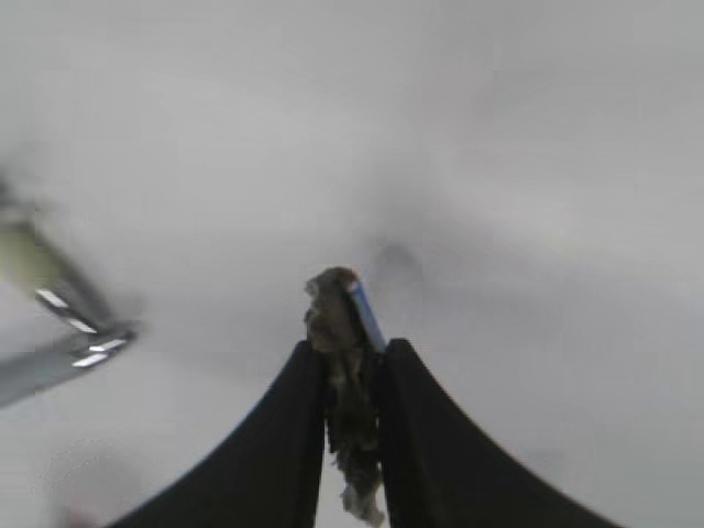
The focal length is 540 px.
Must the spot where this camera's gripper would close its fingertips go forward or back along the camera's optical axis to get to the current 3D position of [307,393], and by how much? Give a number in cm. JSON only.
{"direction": "back", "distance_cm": 2.7}

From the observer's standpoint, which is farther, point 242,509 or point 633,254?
point 633,254

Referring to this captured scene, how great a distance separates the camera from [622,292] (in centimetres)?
14.1

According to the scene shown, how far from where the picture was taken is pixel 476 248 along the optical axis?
5.56 inches

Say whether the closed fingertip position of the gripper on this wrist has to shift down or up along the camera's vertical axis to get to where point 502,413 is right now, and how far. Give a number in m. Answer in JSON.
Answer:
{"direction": "down", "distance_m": 0.023}

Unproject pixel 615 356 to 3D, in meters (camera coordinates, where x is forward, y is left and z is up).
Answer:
(0.146, -0.070, -0.031)

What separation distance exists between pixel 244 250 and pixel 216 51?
2.02 inches

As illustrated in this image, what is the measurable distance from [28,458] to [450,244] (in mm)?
152

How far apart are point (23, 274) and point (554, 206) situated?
0.141 m

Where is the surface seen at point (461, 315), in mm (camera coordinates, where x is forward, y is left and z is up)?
(147, -29, -20)

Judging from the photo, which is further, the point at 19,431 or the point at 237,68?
the point at 19,431

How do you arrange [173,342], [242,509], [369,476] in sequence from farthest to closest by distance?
[173,342], [369,476], [242,509]

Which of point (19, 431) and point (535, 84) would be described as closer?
point (535, 84)

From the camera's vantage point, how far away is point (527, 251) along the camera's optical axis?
0.460 feet

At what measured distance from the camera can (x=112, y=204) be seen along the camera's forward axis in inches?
5.81

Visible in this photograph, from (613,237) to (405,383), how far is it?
0.074 meters

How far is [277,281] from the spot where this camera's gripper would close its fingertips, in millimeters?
38

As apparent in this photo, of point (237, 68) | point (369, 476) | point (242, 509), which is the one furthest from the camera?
point (237, 68)

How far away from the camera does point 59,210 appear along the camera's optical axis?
15.0 centimetres

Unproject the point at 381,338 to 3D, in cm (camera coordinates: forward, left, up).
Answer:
(11.2, -0.6, -2.0)

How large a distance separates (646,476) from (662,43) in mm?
117

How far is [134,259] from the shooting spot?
0.499 ft

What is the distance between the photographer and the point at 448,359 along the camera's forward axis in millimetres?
151

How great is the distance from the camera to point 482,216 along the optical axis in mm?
139

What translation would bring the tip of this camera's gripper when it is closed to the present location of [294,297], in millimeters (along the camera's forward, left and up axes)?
(30, 16, 10)

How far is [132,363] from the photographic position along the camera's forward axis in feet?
0.532
